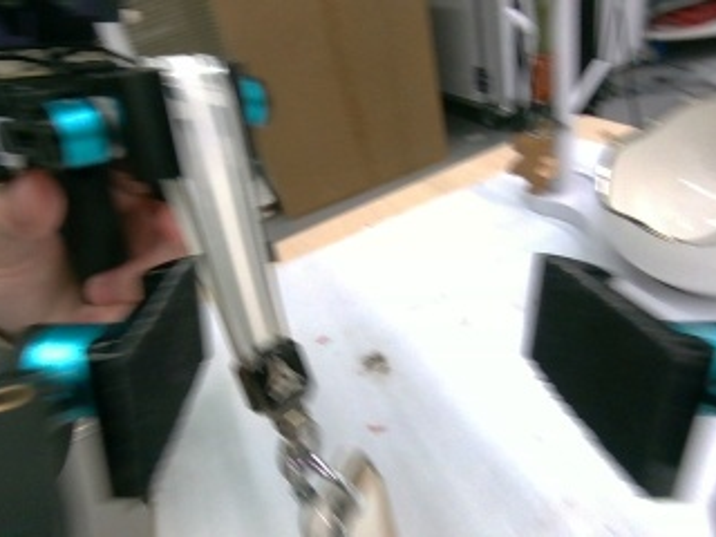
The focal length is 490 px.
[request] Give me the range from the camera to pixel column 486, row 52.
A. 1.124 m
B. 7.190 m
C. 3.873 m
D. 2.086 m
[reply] D
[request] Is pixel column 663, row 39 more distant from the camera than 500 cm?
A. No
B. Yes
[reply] A
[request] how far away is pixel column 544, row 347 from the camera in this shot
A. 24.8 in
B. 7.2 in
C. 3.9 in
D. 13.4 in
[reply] C
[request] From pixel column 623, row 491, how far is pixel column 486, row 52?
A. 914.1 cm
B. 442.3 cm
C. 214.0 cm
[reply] C
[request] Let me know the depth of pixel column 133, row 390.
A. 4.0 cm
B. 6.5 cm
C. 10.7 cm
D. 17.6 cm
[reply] B
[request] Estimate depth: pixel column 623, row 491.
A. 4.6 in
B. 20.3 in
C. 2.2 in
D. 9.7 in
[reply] D
